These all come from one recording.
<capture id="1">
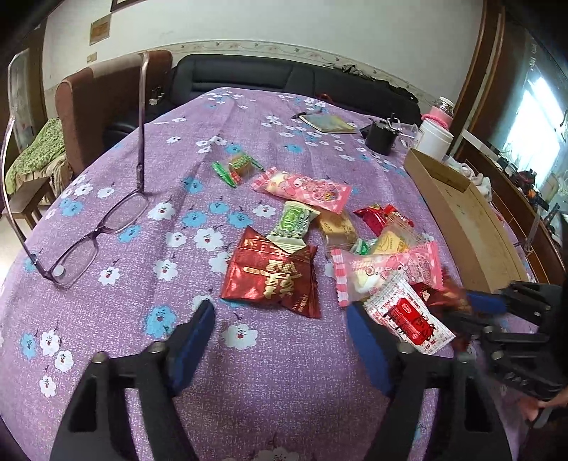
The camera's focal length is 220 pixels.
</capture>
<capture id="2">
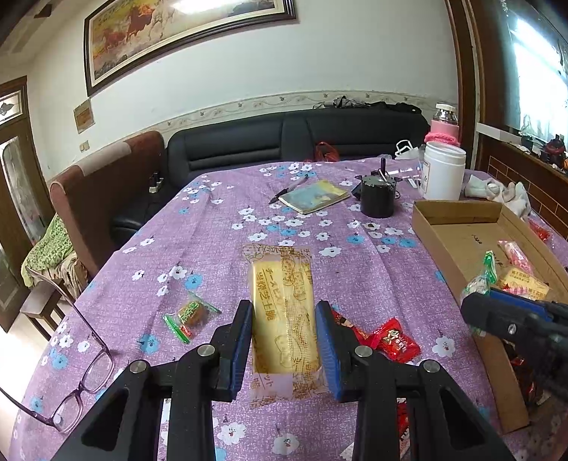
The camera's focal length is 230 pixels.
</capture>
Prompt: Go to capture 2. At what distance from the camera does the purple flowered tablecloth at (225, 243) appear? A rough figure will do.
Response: About 33 centimetres

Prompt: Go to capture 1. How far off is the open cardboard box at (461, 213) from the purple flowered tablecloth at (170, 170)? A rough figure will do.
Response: About 46 centimetres

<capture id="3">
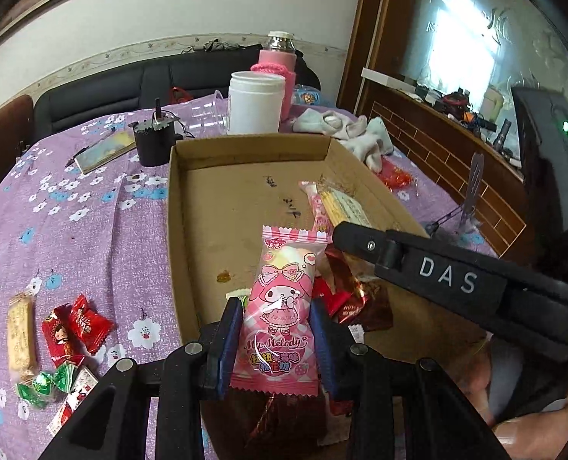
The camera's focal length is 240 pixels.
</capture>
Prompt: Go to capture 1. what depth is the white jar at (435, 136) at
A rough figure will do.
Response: About 35 centimetres

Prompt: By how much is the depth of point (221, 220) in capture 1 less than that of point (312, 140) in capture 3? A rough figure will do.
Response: 11 centimetres

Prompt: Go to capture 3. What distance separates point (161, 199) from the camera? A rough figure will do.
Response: About 22 centimetres

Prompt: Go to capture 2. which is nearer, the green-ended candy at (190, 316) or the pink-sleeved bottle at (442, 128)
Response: The green-ended candy

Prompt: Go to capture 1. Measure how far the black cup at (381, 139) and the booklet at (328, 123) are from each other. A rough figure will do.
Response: About 12 centimetres

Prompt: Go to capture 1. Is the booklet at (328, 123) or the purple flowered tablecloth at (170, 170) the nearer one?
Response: The purple flowered tablecloth

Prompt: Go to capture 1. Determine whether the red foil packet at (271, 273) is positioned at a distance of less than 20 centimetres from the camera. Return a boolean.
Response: True

